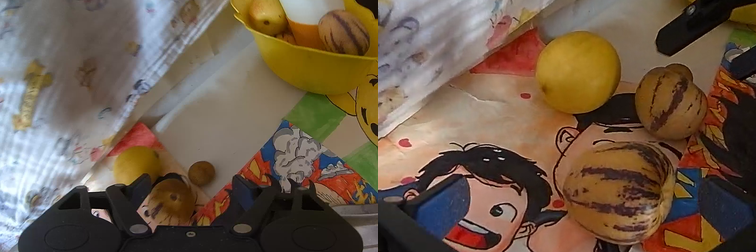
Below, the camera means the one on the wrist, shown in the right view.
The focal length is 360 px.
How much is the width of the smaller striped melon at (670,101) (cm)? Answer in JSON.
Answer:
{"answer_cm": 4.4}
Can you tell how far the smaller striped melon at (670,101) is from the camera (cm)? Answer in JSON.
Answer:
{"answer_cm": 21.4}
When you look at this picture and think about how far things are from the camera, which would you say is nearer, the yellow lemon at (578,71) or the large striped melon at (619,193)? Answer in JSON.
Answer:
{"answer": "large striped melon"}
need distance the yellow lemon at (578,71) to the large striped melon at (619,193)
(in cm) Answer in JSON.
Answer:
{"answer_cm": 10.0}
